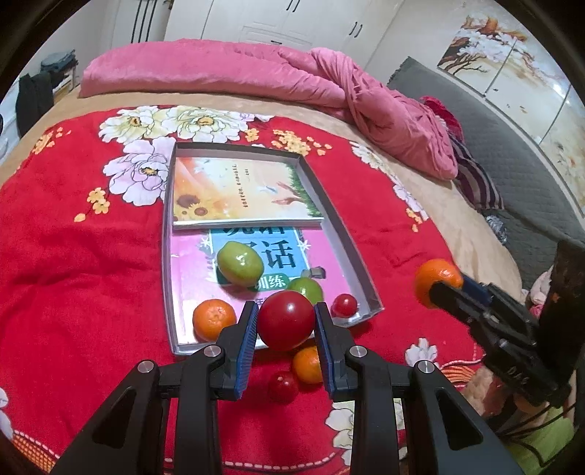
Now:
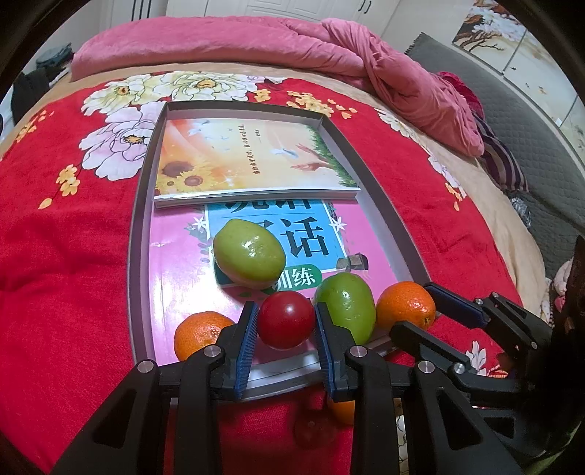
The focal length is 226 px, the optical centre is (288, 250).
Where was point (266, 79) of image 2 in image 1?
[255, 118]
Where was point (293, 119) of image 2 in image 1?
[276, 159]
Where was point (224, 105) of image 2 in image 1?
[221, 147]
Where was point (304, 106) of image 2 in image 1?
[286, 145]
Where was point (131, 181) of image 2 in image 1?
[152, 207]
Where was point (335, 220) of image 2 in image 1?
[302, 242]
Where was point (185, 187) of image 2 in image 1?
[195, 216]
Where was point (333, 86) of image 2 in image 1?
[314, 121]
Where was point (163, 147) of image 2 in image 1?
[176, 182]
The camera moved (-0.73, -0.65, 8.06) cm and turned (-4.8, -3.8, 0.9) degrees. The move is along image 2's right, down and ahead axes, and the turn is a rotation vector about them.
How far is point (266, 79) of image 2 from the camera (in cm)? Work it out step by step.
Match in image 1: (255, 118)
Lens distortion: too large to triangulate
Depth by eye ≈ 34.3 cm
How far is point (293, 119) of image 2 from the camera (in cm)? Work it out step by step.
Match in image 1: (276, 159)
Lens distortion: too large to triangulate
Depth by eye ≈ 28.0 cm
